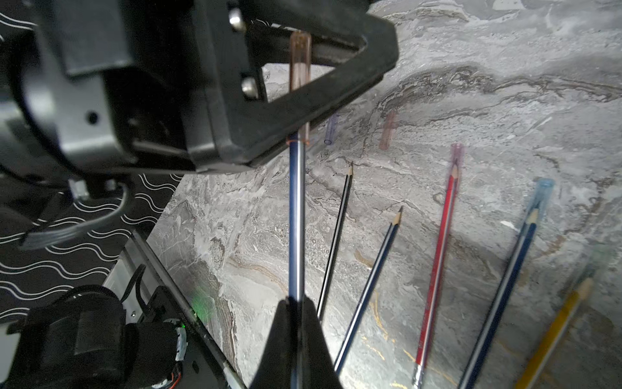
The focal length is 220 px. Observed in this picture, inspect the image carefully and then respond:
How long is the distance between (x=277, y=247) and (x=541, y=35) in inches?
13.78

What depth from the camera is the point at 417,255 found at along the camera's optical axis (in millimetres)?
197

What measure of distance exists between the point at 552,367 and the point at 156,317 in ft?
1.384

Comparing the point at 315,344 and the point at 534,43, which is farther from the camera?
the point at 534,43

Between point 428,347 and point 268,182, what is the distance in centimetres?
25.6

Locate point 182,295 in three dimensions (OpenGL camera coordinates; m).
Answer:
(-0.182, -0.151, -0.333)

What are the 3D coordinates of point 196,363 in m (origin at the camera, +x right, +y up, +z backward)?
(-0.125, -0.194, -0.261)

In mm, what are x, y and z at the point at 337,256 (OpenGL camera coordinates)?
(39, -67, -235)

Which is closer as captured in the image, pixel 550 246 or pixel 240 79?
pixel 240 79

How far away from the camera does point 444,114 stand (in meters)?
0.236

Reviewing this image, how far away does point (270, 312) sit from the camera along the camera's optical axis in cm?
24.9

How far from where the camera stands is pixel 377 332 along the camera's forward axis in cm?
19.0

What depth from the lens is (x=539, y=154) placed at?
18.2 cm

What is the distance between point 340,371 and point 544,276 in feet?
0.556

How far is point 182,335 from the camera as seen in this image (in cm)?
28.1

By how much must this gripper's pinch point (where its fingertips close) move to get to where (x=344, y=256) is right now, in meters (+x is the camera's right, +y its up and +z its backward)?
(0.045, -0.015, -0.136)

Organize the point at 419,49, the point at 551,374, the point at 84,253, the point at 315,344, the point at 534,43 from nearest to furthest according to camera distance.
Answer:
the point at 315,344 → the point at 551,374 → the point at 534,43 → the point at 419,49 → the point at 84,253

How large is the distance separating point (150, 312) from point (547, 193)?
48.0cm

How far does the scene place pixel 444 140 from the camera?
0.740 feet

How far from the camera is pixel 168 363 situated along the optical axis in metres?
0.259

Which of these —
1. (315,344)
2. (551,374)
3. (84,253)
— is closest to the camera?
(315,344)

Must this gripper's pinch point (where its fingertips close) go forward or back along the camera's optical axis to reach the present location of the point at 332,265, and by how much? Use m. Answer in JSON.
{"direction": "forward", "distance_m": 0.134}

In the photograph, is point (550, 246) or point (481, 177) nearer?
point (550, 246)

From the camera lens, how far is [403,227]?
0.699 ft

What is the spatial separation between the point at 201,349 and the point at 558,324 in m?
0.331

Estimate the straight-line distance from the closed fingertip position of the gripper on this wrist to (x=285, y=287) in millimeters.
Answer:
166

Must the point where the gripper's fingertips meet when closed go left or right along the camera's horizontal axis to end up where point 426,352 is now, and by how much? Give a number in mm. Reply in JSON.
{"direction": "right", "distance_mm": 96}
